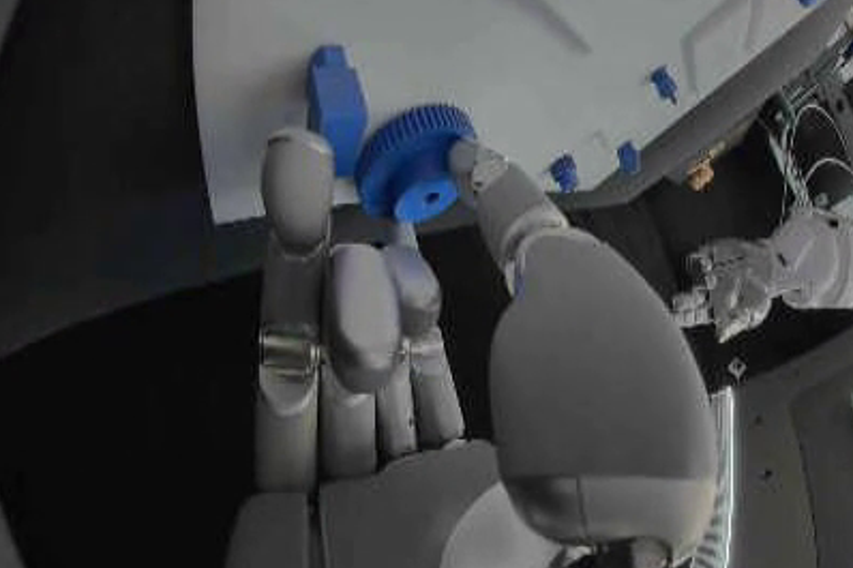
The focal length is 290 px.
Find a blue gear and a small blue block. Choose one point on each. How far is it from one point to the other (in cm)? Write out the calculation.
Blue gear: pixel (403, 172), depth ≈ 11.8 cm
Small blue block: pixel (335, 97), depth ≈ 6.1 cm
Gap in the image plane ≈ 0.5 cm
Depth gap = 11.8 - 6.1 = 5.7 cm
Straight-line distance = √(gap in the image plane² + depth gap²) = √(0.5² + 5.7²) = 5.7 cm
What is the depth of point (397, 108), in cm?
10.3
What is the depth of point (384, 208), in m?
0.137
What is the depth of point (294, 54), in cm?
6.4
